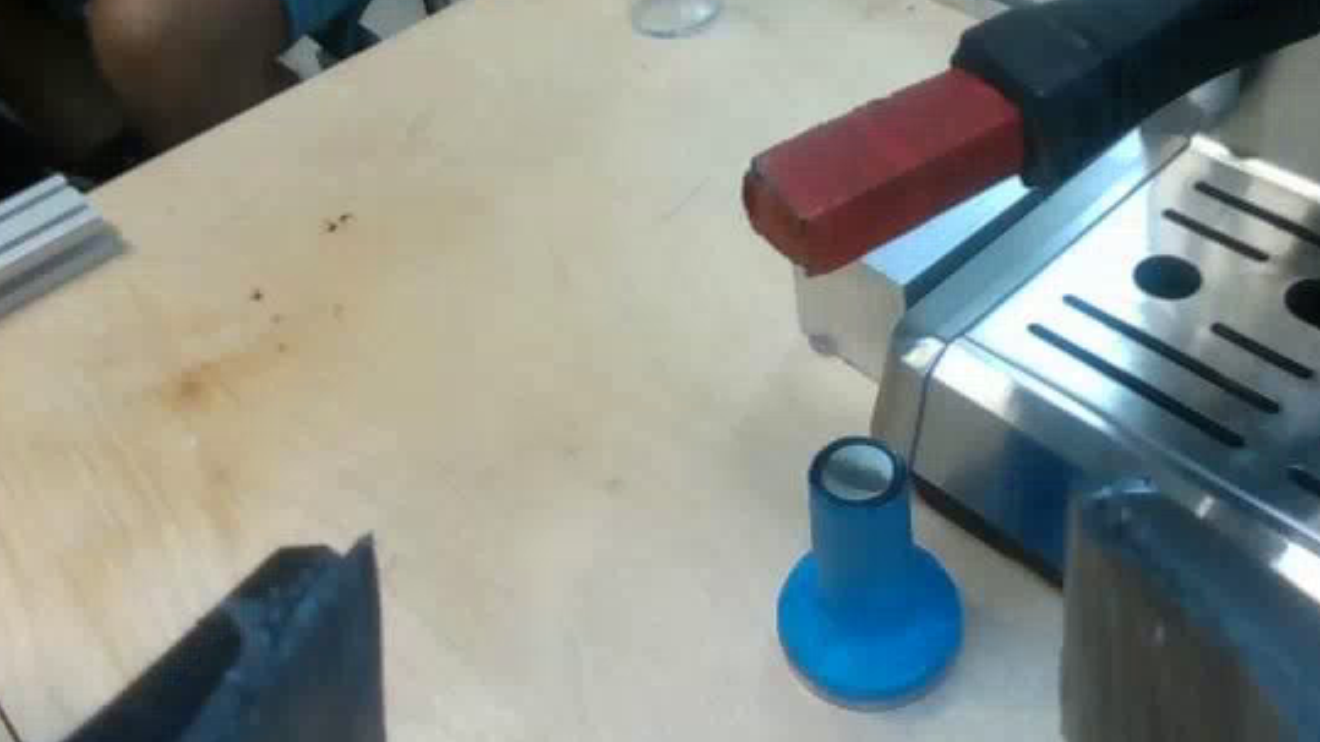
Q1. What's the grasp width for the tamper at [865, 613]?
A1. 4.3 centimetres, roughly.

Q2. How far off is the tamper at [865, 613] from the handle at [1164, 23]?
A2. Best guess: 18.2 centimetres.

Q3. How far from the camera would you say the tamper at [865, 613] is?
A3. 39.2 centimetres or so.

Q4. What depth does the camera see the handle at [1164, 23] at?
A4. About 27.6 centimetres.

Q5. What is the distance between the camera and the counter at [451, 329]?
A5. The counter at [451, 329] sits about 53.5 centimetres away.

